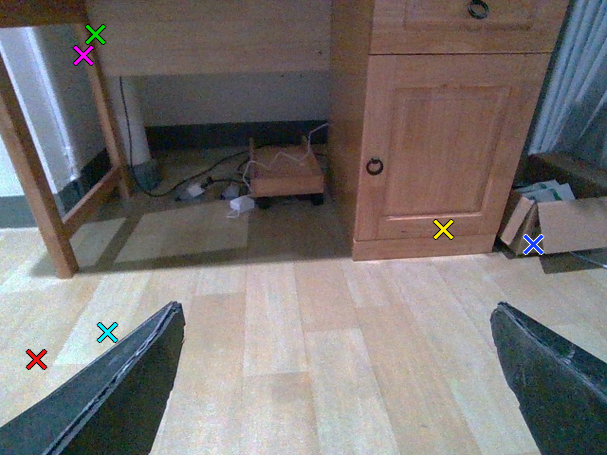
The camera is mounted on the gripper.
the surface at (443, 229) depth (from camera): 1030 millimetres.
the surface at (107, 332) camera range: 828 millimetres.
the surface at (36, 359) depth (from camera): 764 millimetres.
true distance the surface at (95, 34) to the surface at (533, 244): 1383 millimetres.
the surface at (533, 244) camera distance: 1040 millimetres.
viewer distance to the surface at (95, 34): 1084 millimetres.
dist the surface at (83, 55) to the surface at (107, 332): 821 millimetres.
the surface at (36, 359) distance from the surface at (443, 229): 1001 millimetres.
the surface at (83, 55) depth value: 1102 millimetres.
